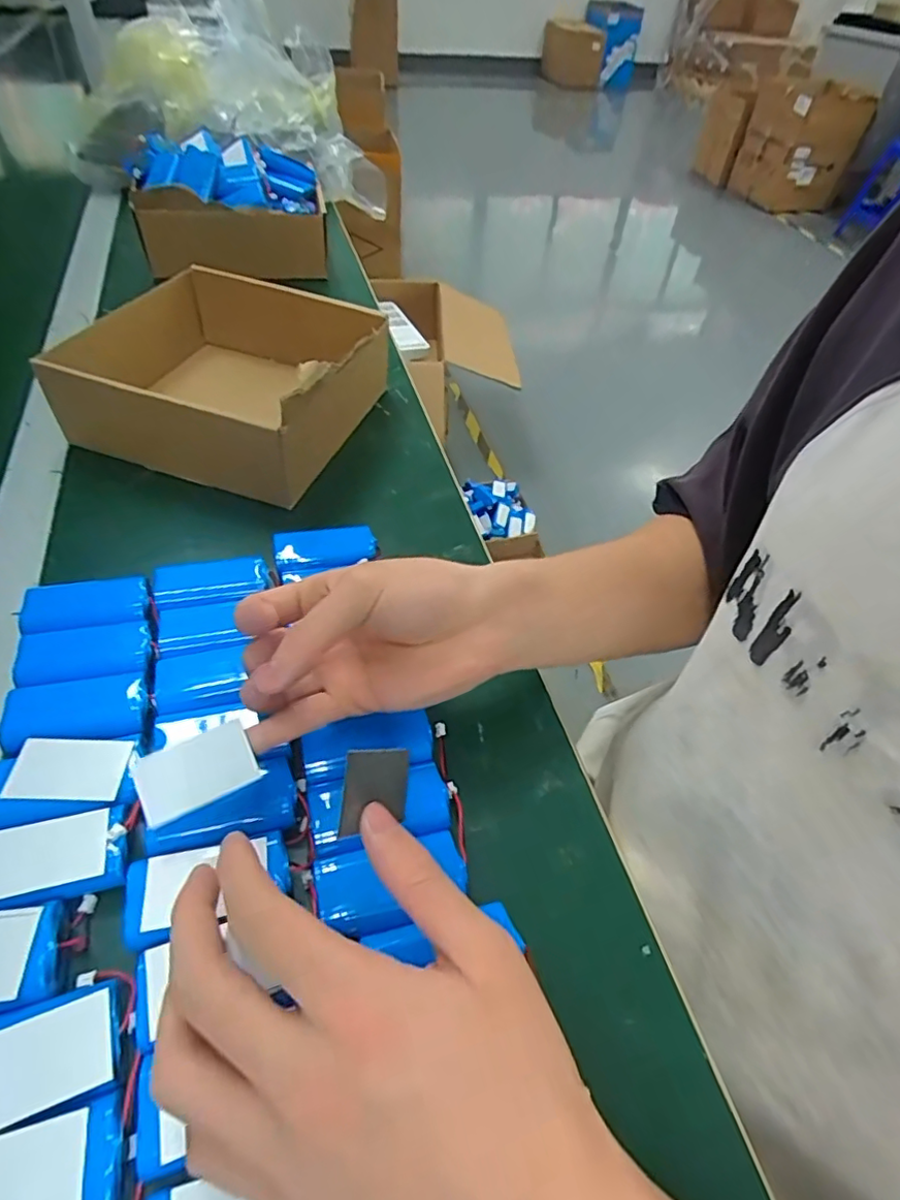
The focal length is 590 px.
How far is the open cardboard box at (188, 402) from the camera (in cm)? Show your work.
Opposite edges: (35, 357), (344, 445)
True size: about 27.4 cm
Size in pixels = sqrt((344 - 35)^2 + (445 - 357)^2) = 321 px
Distance from the camera = focal length * true size / size in pixels = 590 * 27.4 / 321 = 50.4 cm
